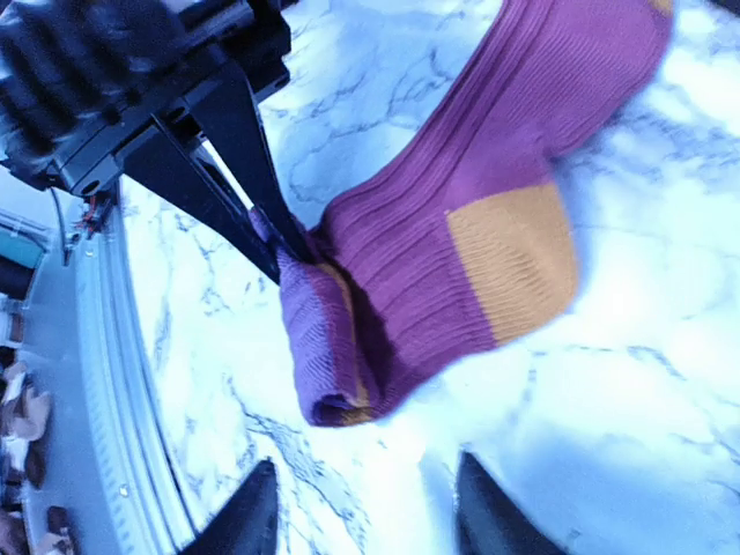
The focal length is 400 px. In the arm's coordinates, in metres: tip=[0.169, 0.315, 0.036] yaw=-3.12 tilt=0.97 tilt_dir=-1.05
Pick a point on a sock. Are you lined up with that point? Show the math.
Sock: at (448, 257)
Spot straight below the gripper: (424, 462)
Error right in the picture: about 0.015 m
Error up in the picture: about 0.067 m
Picture right, in the arm's axes = (cos(yaw), sin(yaw)) = (cos(-3.12), sin(-3.12)) = (-1.000, -0.022)
Picture up, in the arm's axes = (-sin(yaw), cos(yaw)) = (0.022, -1.000)
Move = error right * picture right + error up * picture up = 0.015 * (-1.000, -0.022) + 0.067 * (0.022, -1.000) = (-0.014, -0.067) m
New position = tip + move = (0.169, 0.315) + (-0.014, -0.067) = (0.155, 0.248) m
Distance to move = sqrt((-0.014)^2 + (-0.067)^2) = 0.068 m
Lined up (within 0.02 m)? 0.068 >= 0.02, so no
